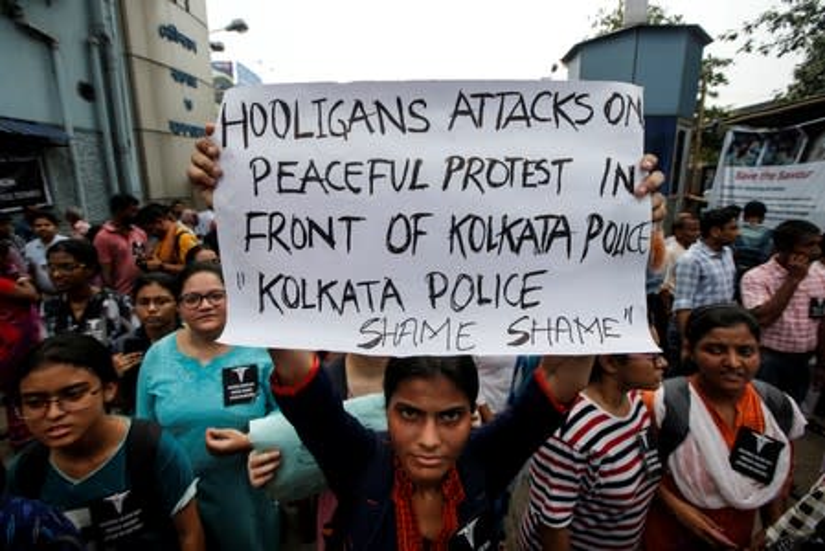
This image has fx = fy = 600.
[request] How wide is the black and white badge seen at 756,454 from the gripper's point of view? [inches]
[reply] 5.3
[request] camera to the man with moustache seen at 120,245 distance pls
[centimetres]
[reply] 339.3
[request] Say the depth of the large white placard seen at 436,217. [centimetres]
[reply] 104.9
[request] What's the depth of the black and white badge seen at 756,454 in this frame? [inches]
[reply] 54.9
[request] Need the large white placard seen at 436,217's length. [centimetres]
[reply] 74.8
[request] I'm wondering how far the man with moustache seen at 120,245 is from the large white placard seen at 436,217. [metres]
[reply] 2.886
